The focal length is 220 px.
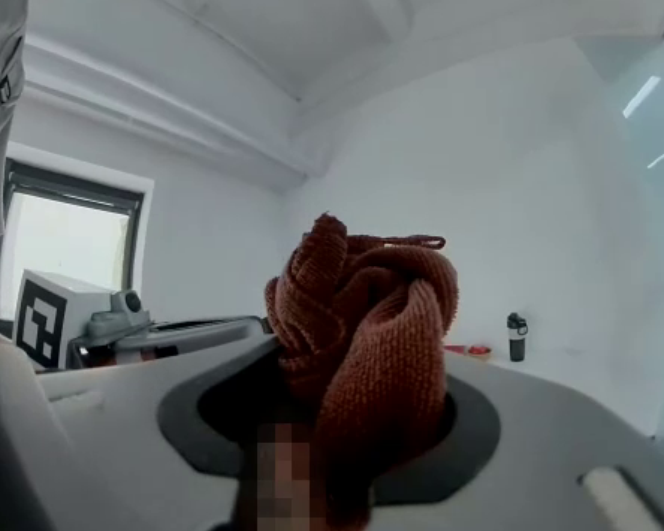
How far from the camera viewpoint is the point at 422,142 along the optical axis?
1207mm

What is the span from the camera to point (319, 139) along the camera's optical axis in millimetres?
1686

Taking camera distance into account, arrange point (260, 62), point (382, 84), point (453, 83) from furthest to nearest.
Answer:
1. point (260, 62)
2. point (382, 84)
3. point (453, 83)

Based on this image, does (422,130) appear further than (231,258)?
No

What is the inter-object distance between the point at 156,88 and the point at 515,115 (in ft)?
6.01

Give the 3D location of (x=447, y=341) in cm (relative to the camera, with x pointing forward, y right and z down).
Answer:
(114.5, 62.2, 42.7)

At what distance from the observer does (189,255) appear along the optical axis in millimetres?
1244

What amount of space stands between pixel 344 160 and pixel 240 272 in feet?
3.65

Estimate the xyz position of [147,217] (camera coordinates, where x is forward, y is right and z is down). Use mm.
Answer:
(1048, -1047, -237)

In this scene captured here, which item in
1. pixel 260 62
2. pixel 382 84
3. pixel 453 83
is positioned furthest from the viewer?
pixel 260 62

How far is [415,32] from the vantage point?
1.26 metres

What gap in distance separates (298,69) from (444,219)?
2.08m

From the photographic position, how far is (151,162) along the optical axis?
1.04 meters

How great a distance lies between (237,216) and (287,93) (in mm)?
1507

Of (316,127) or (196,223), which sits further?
(316,127)

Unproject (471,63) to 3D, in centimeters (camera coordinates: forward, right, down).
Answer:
(96.9, 92.8, -127.1)

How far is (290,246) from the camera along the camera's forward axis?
1.82 m

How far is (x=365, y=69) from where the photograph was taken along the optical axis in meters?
1.51

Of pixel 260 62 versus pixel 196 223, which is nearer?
pixel 196 223

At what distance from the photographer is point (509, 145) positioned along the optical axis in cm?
92.5

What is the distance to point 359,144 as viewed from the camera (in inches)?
57.76

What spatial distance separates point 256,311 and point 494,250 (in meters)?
1.56

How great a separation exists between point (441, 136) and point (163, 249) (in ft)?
5.80
